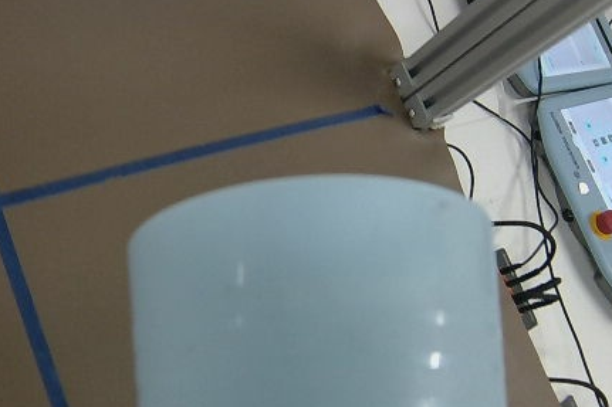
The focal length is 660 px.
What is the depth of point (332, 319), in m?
0.12
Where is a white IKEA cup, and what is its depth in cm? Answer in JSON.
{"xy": [318, 355], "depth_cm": 11.4}
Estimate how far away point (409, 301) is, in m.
0.12
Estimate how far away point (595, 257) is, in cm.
78.6
